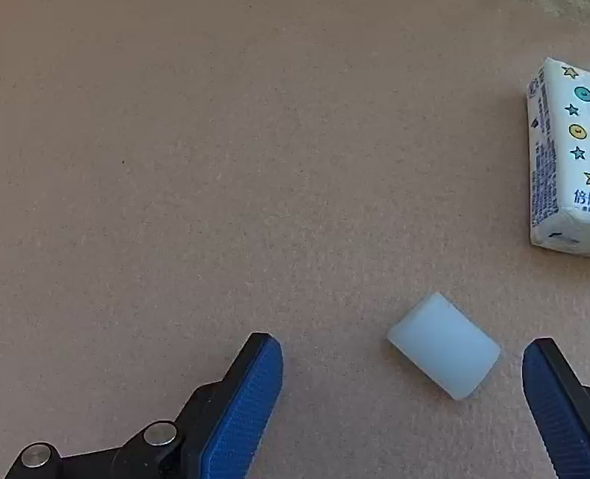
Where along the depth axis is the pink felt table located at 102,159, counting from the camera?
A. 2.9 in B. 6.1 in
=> B
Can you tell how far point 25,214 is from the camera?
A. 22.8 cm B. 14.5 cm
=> B
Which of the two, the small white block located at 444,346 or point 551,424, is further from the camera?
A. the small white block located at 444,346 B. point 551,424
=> A
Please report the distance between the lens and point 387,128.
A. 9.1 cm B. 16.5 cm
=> B
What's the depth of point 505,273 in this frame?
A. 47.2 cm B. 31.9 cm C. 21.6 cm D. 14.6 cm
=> D
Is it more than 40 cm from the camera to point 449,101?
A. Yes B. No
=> B
